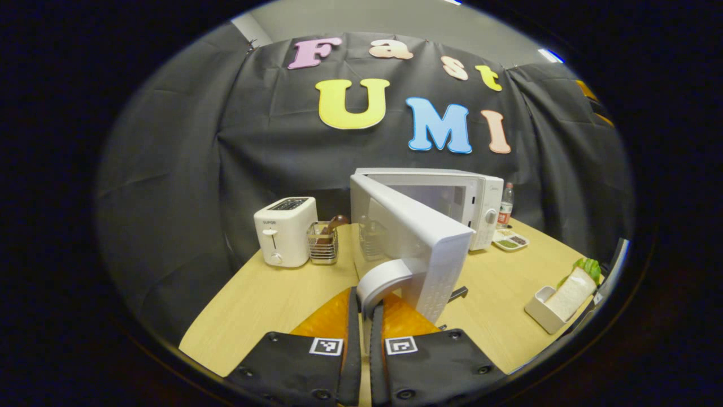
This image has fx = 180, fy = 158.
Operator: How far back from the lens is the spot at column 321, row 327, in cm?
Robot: Around 8.1 cm.
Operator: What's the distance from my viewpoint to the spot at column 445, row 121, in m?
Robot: I'd say 0.745 m.
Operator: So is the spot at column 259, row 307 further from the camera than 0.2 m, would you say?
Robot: yes
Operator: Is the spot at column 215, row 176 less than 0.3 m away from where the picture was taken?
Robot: no
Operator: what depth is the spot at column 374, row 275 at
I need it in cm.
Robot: About 12.4 cm from the camera.
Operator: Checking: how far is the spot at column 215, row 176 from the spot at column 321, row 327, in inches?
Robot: Approximately 36.8 in.
